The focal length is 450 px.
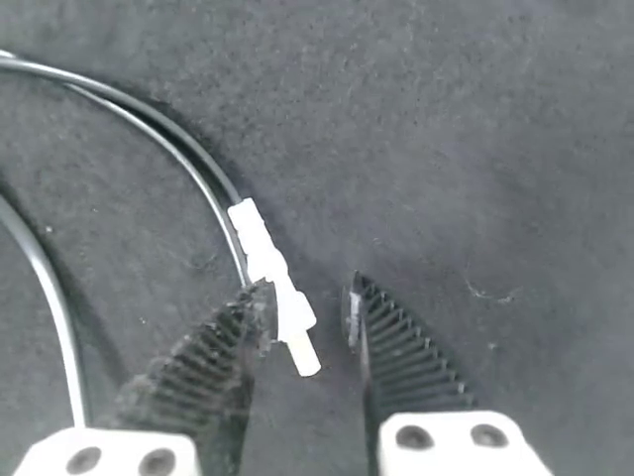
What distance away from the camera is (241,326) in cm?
10.8

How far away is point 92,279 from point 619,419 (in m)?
0.197

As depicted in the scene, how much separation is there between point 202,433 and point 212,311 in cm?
6.2

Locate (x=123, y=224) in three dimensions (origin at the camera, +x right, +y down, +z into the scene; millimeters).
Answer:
(-53, -2, 128)

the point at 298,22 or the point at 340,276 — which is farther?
the point at 340,276

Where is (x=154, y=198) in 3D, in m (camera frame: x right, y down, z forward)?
(-0.044, -0.009, 0.127)

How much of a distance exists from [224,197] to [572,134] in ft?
0.350

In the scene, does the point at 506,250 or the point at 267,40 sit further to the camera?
the point at 506,250

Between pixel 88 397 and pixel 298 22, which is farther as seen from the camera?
pixel 88 397

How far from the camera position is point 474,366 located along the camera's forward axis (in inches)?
6.19

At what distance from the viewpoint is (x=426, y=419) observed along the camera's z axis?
77mm

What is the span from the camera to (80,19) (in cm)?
11.3

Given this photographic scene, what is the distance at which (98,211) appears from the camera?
127 millimetres

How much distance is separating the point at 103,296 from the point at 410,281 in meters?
0.094

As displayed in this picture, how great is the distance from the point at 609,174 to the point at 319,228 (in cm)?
9.4

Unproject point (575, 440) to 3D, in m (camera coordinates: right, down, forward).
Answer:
(0.101, 0.081, 0.173)

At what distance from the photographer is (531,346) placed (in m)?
0.158

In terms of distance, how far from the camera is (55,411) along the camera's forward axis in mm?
142

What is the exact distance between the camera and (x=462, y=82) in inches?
5.08

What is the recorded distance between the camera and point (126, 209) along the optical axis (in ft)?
0.418

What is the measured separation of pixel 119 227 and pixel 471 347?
0.120 meters
